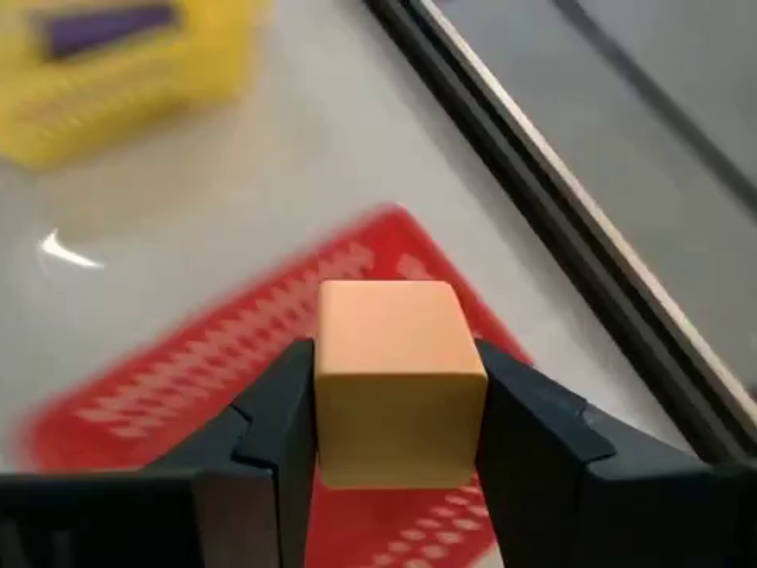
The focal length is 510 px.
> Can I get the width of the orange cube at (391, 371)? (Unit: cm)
2.8cm
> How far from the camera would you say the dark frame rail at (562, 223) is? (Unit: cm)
24.0cm
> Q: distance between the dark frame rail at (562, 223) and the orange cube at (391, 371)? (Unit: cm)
18.8cm
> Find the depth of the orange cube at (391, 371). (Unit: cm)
8.2cm
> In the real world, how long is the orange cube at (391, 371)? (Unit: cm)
3.9cm
